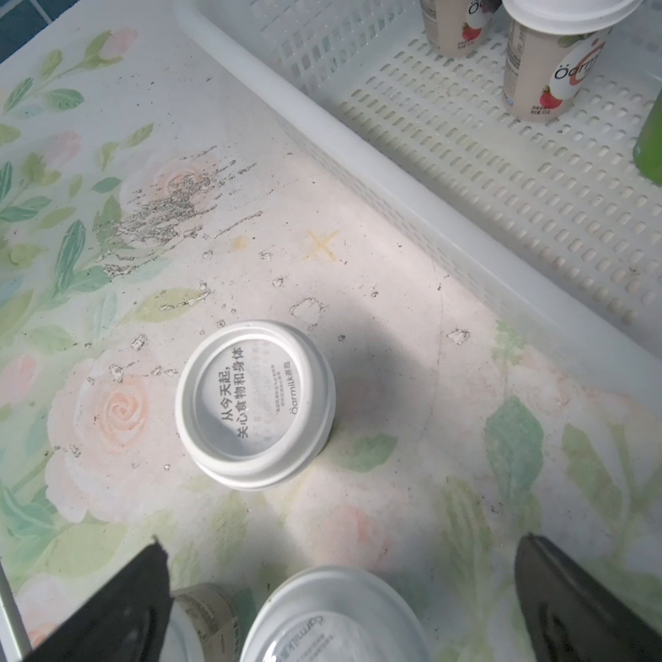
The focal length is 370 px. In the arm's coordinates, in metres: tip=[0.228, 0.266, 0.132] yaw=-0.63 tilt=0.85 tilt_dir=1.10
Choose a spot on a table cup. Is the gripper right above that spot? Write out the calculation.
Table cup: pixel (334, 622)
Spot straight below the gripper: (374, 525)
Gap right in the image ≈ -0.009 m
Gap up in the image ≈ -0.025 m
Image right, in the arm's axes = (cos(yaw), sin(yaw)) = (cos(-0.63), sin(-0.63)) = (0.808, -0.589)
Image up, in the arm's axes = (-sin(yaw), cos(yaw)) = (0.589, 0.808)
Move = gap right × image right + gap up × image up = -0.009 × (0.808, -0.589) + (-0.025) × (0.589, 0.808) = (-0.022, -0.015) m
Target = tip + move = (0.228, 0.266) + (-0.022, -0.015) = (0.206, 0.251) m
Length of the move = √((-0.022)² + (-0.015)²) = 0.027 m
Lined up (within 0.02 m)? 0.027 ≥ 0.02, so no
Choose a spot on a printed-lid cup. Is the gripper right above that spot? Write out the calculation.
Printed-lid cup: pixel (257, 404)
Spot straight below the gripper: (374, 525)
Gap right in the image ≈ -0.045 m
Gap up in the image ≈ 0.049 m
Image right, in the arm's axes = (cos(yaw), sin(yaw)) = (cos(-0.63), sin(-0.63)) = (0.808, -0.589)
Image up, in the arm's axes = (-sin(yaw), cos(yaw)) = (0.589, 0.808)
Move = gap right × image right + gap up × image up = -0.045 × (0.808, -0.589) + 0.049 × (0.589, 0.808) = (-0.007, 0.066) m
Target = tip + move = (0.228, 0.266) + (-0.007, 0.066) = (0.221, 0.332) m
Length of the move = √((-0.007)² + 0.066²) = 0.066 m
Lined up (within 0.02 m)? 0.066 ≥ 0.02, so no
